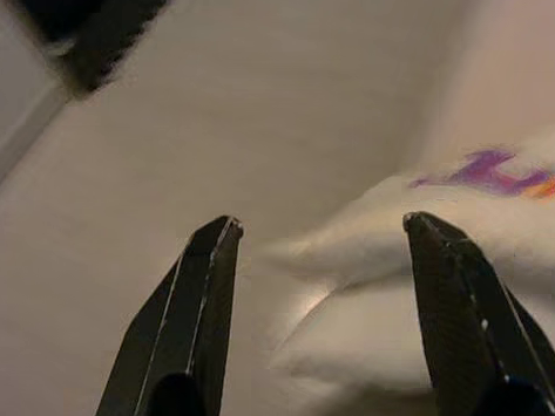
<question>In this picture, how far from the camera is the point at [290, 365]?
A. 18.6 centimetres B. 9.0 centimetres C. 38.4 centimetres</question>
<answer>C.</answer>
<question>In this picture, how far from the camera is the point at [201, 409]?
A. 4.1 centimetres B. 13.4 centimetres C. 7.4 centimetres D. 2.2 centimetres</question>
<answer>C.</answer>
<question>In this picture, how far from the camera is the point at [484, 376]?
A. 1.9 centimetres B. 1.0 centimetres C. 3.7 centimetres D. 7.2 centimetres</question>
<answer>D.</answer>
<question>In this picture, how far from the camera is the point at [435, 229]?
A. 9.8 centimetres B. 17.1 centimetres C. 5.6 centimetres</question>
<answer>A.</answer>
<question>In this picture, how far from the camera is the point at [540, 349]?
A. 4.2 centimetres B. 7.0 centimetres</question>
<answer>B.</answer>
